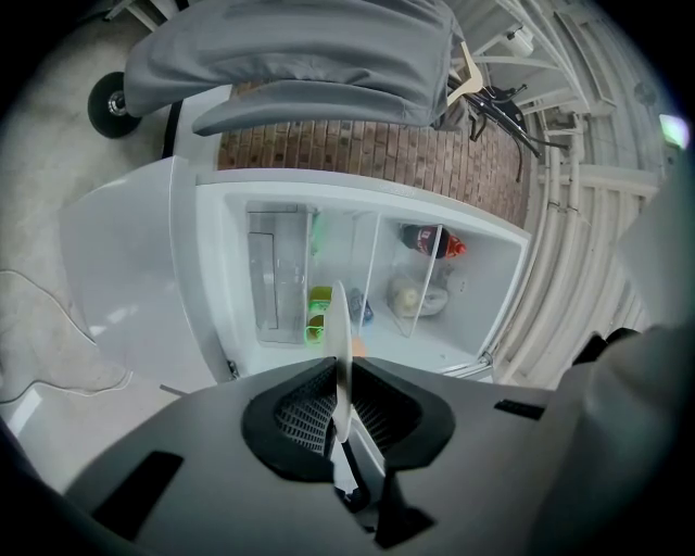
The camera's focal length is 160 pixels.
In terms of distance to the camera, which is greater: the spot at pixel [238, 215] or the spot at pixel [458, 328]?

the spot at pixel [458, 328]

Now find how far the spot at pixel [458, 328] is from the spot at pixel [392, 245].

44.8 cm

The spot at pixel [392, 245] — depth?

72.1 cm

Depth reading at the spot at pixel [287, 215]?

33.7 cm

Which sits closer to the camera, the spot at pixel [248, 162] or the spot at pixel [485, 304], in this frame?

the spot at pixel [485, 304]

